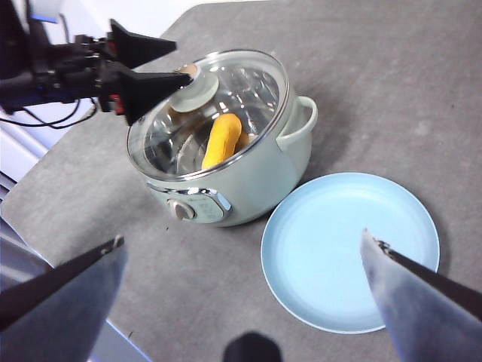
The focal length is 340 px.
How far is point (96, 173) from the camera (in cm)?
70.0
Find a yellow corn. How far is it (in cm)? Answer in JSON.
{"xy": [220, 139], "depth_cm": 49.2}
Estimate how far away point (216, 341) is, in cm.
41.2
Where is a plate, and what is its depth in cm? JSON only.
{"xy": [350, 250], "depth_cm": 40.9}
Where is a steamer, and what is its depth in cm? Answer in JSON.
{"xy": [248, 189], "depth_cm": 42.0}
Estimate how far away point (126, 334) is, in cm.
46.2
